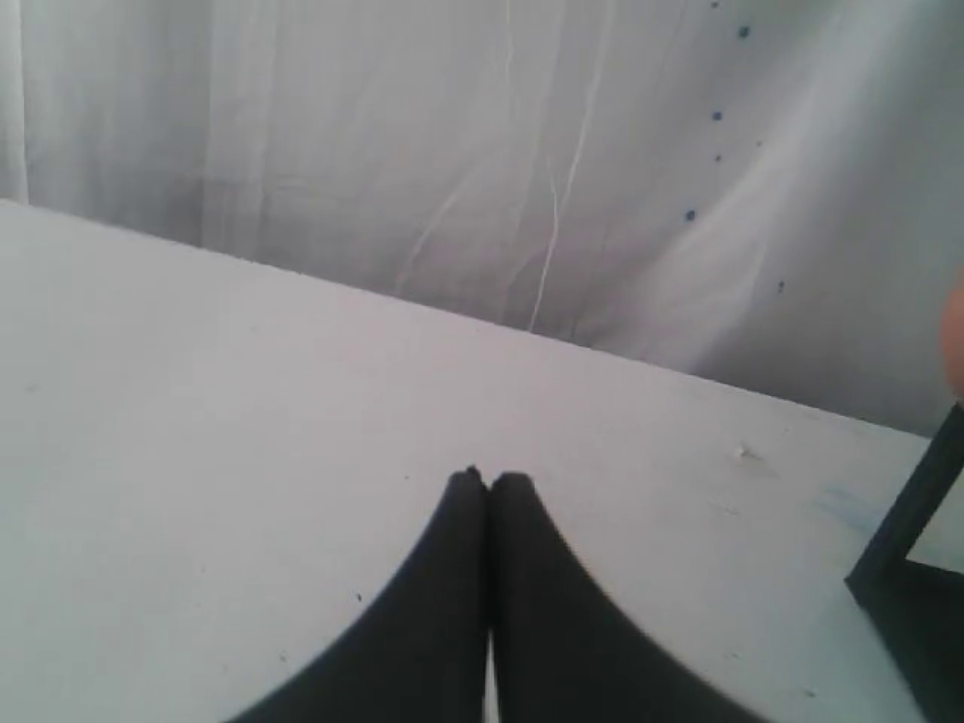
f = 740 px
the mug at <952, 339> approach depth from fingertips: 22.5 cm
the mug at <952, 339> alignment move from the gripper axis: right: 21.9 cm, down: 5.6 cm
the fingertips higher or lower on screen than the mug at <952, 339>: lower
